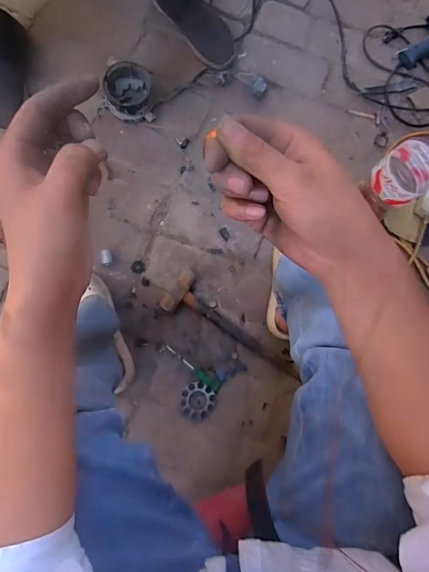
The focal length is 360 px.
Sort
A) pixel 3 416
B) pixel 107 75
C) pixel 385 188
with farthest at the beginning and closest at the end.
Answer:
pixel 107 75, pixel 385 188, pixel 3 416

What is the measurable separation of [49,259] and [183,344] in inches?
23.24

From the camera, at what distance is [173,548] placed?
0.417 meters

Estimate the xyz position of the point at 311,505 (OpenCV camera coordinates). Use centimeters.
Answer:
(11.1, 25.1, 40.9)

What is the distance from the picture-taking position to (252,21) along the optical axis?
90.6cm

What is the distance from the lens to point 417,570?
23.7cm

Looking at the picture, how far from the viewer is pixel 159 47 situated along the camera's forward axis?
882 mm

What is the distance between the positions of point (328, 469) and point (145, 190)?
0.679 meters

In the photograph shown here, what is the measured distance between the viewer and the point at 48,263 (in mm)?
222

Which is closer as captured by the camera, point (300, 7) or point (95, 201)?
point (95, 201)

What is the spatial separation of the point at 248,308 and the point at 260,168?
0.613m

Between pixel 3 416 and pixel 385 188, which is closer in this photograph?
pixel 3 416

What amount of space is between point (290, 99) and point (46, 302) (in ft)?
2.856

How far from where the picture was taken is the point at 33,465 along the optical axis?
0.255 meters

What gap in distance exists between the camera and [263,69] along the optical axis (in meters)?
0.890

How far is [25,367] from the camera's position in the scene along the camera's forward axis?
237 mm

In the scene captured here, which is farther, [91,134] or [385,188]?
[385,188]

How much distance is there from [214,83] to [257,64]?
12.0 centimetres

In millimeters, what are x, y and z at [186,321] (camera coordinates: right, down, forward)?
(-62, 79, 795)

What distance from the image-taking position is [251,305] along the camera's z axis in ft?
2.664

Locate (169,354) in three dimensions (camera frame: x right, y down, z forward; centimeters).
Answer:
(-10.0, 15.2, 78.9)

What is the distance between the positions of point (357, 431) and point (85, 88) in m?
0.369

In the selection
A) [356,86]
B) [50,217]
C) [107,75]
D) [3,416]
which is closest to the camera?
[50,217]
